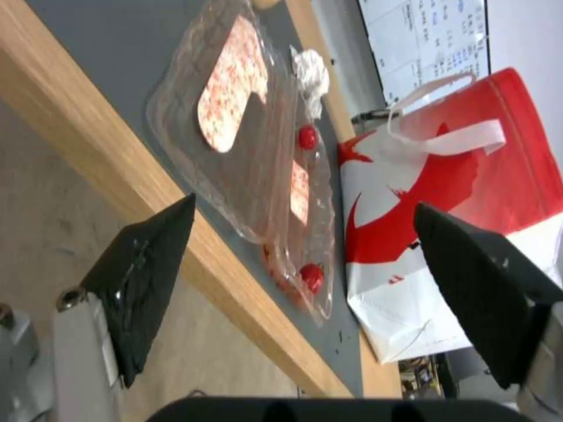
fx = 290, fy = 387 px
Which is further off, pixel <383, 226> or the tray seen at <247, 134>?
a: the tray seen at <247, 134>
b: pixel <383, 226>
b
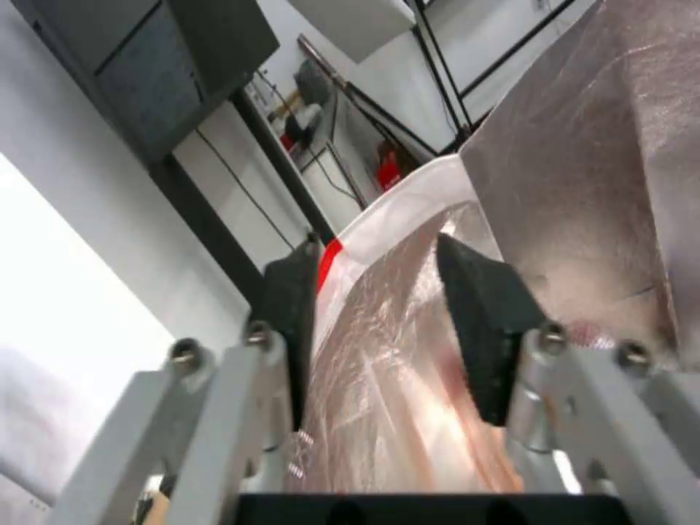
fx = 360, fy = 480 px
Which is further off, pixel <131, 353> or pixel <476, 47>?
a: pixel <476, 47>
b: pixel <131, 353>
a
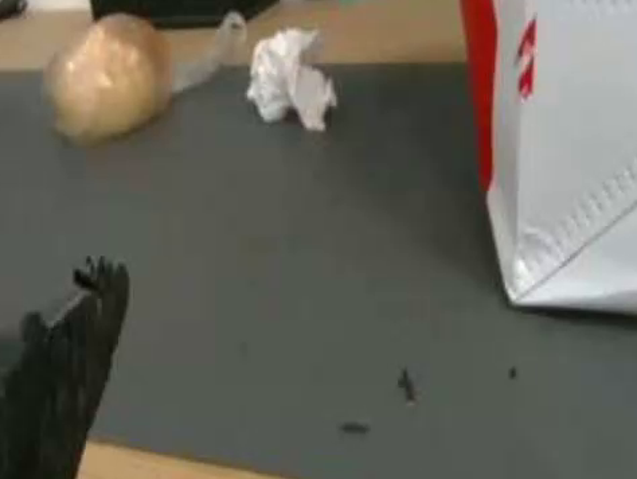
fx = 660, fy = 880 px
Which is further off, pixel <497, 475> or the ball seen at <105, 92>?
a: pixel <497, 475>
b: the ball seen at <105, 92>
b
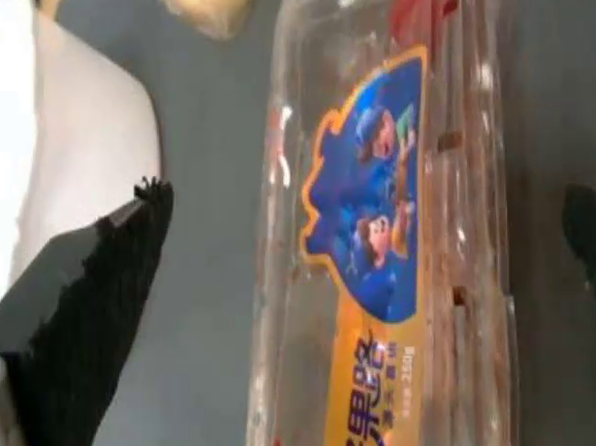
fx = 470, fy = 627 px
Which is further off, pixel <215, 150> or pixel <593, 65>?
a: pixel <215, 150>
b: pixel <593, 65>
a
